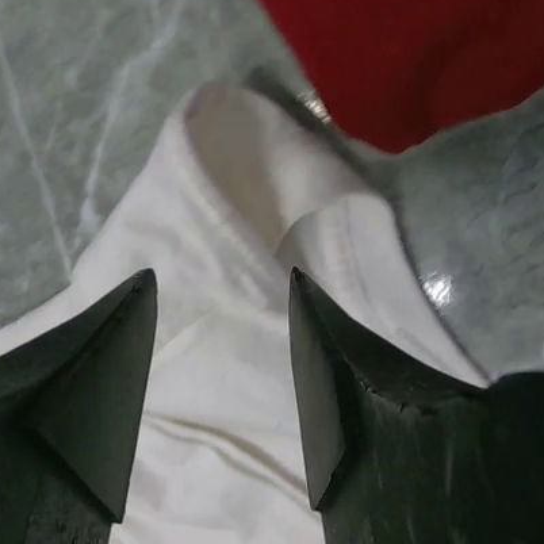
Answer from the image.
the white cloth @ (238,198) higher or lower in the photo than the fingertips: Higher
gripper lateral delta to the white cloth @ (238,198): Right 0.5 cm
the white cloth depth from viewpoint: 18.5 cm
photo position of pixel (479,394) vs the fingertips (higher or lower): Lower
